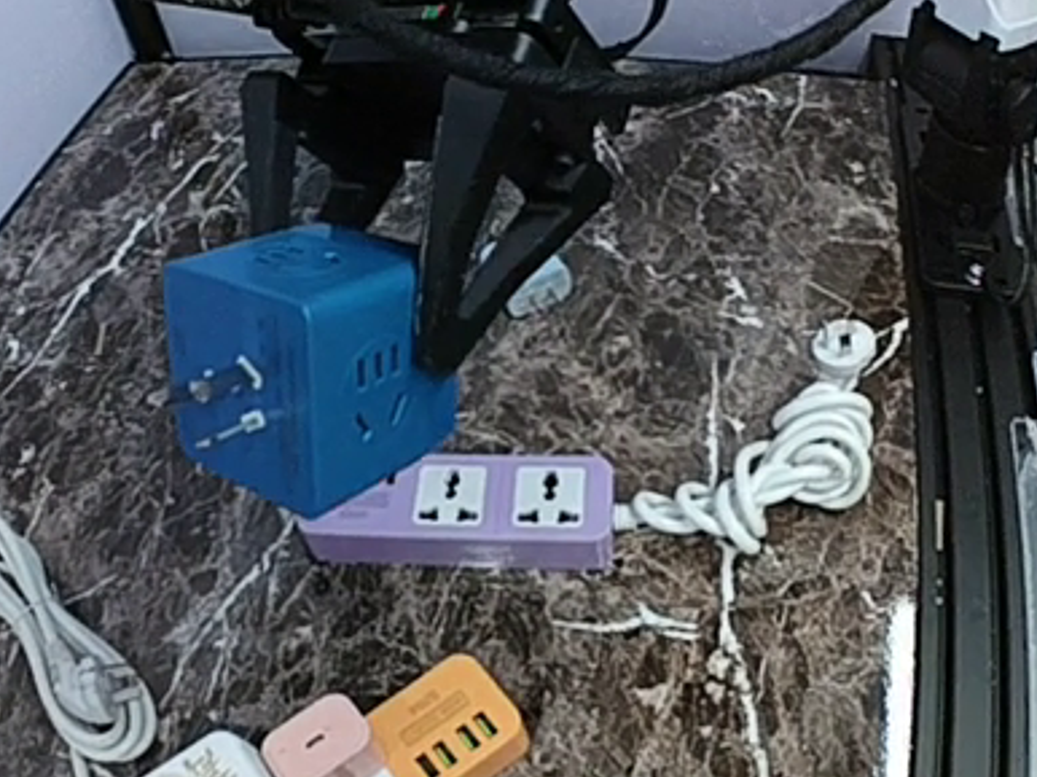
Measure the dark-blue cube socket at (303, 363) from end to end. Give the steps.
Real size ~ 7.7 cm
Opposite edges: (265, 237), (345, 502)
Size in the image = sqrt((345 - 265)**2 + (502 - 237)**2) = 277 px
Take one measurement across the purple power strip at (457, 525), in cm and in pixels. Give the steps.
Real size ~ 5.6 cm
Opposite edges: (456, 565), (459, 455)
Size in the image = sqrt((459 - 456)**2 + (565 - 455)**2) = 110 px
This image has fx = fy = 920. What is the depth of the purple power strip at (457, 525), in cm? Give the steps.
Distance = focal length * real size / size in the image = 920 * 5.6 / 110 = 46.8 cm
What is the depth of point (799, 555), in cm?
44.0
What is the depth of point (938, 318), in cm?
51.9
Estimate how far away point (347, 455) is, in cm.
23.3
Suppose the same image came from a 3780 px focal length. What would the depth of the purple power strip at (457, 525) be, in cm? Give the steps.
Distance = focal length * real size / size in the image = 3780 * 5.6 / 110 = 192.4 cm
